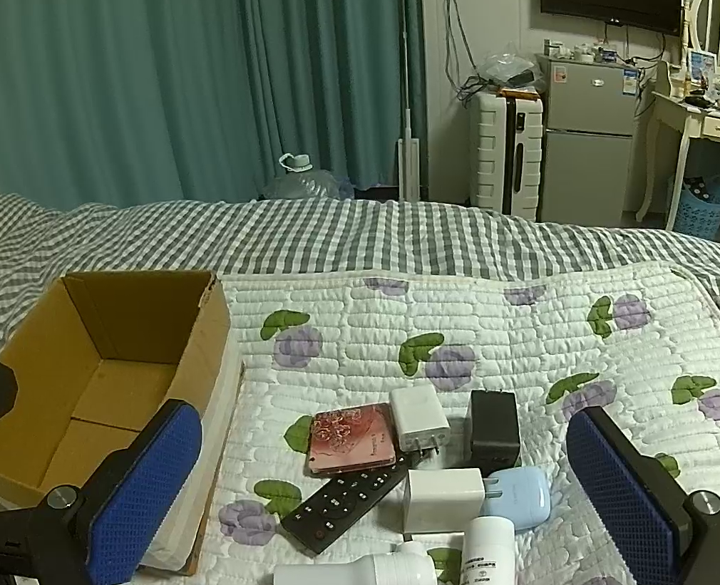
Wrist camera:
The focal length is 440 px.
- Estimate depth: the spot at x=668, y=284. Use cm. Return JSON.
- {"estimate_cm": 39.1}
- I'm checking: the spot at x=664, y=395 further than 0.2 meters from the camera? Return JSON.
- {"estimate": true}
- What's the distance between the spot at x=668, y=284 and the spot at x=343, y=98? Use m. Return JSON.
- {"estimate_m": 2.049}
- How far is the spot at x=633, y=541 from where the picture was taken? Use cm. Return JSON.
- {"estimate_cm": 6.5}
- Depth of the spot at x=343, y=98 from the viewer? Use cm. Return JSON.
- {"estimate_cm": 213.2}
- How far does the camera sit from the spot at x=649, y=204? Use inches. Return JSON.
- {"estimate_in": 74.0}
